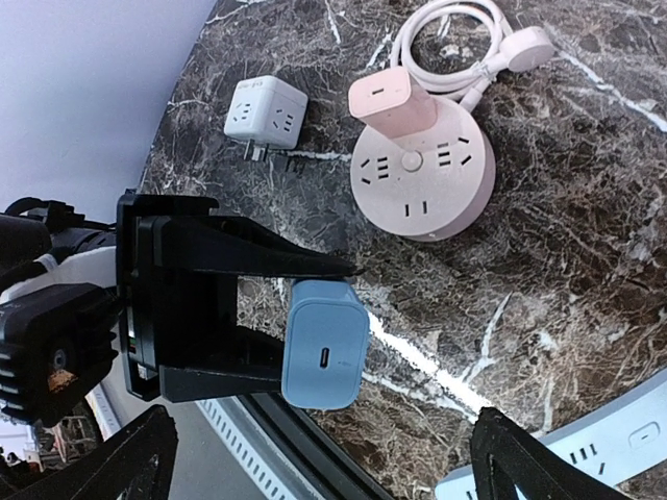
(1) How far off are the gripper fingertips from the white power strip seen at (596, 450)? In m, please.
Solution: Roughly 0.16 m.
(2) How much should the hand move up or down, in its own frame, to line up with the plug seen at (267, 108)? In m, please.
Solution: Up by 0.07 m.
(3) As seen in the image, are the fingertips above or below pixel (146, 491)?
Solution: Above.
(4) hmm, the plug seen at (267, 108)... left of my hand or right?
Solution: Left.
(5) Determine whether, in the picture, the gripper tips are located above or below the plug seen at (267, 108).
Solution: Below.
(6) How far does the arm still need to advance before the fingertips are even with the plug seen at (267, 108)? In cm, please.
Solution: Roughly 26 cm.
